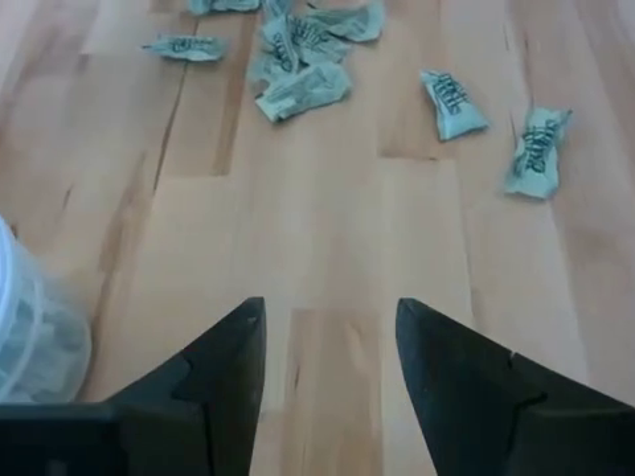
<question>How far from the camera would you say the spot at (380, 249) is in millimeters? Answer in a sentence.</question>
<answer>The spot at (380, 249) appears at a camera distance of 225 mm.</answer>
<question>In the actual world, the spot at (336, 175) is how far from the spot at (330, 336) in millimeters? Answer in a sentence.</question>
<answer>As the crow flies, the spot at (336, 175) to the spot at (330, 336) is 93 mm.</answer>
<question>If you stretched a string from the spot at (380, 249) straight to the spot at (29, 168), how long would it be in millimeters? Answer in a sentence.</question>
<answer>The actual distance between the spot at (380, 249) and the spot at (29, 168) is close to 226 mm.</answer>
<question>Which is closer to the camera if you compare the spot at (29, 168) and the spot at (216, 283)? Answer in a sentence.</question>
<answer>Between the spot at (29, 168) and the spot at (216, 283), the one closer to the camera is the spot at (216, 283).</answer>
